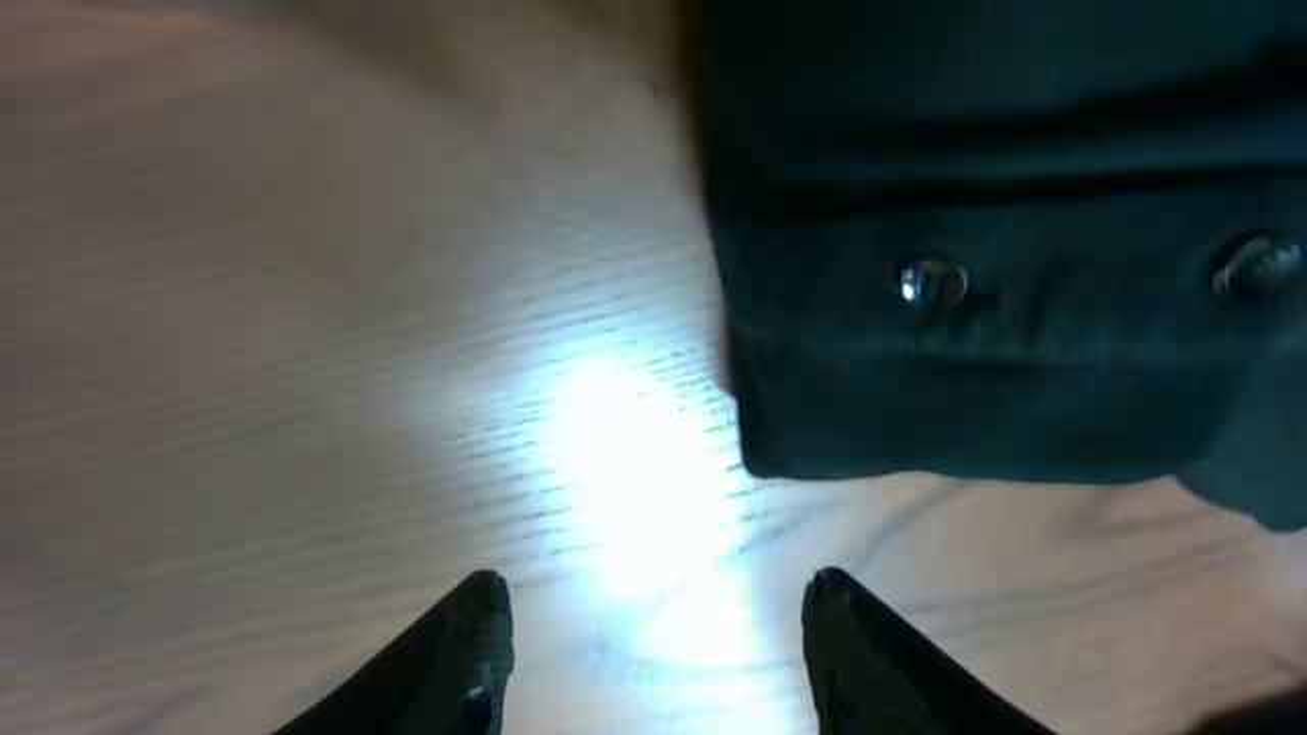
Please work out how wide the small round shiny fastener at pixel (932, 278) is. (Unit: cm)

1.8 cm

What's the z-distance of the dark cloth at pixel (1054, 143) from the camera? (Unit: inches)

6.4 in

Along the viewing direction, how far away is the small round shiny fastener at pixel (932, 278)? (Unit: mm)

166 mm

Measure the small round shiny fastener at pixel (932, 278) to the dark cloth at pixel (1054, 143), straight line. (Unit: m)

0.044 m

